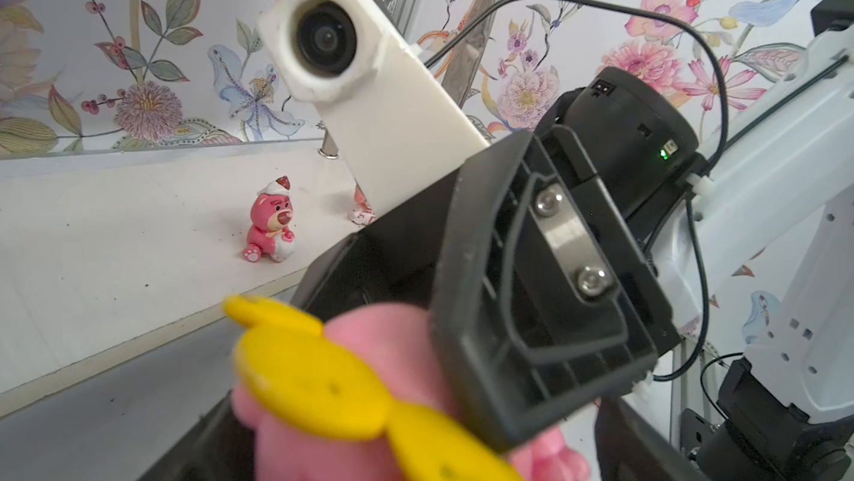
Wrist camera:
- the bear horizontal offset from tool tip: 4.9 in left
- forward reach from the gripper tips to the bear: 9.3 in
